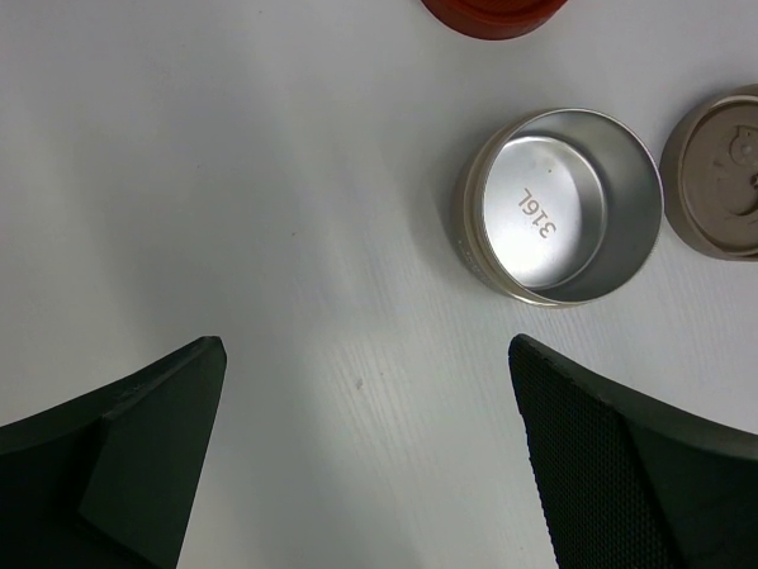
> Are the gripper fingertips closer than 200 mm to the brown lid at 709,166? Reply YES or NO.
NO
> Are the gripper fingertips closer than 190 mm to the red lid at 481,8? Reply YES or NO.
NO
